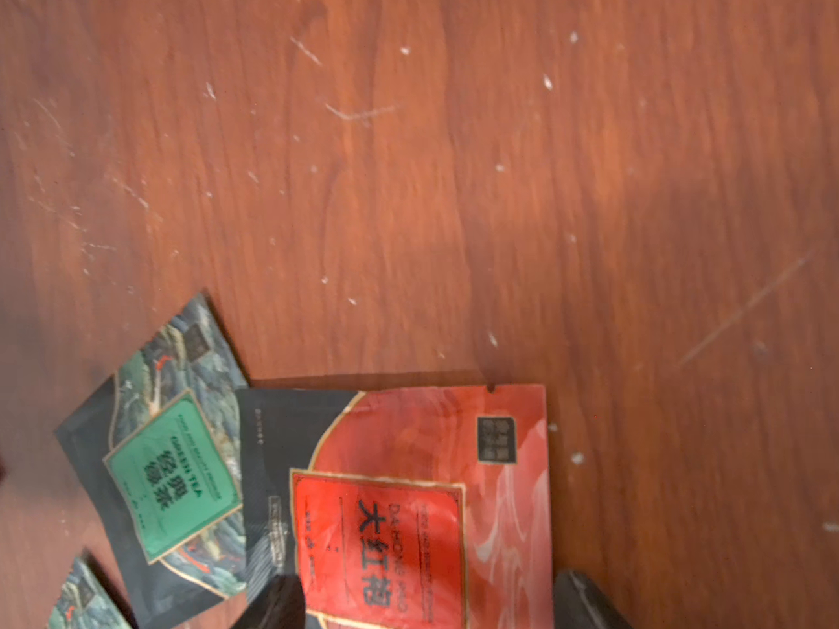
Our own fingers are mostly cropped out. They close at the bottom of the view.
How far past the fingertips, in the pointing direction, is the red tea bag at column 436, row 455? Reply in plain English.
The approach-axis offset between the TCP and the red tea bag at column 436, row 455 is 20 millimeters.

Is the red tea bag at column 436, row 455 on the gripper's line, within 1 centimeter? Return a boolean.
False

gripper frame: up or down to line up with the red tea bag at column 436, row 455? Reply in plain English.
To aim directly at the red tea bag at column 436, row 455, the end effector must shift, in its own frame, up.

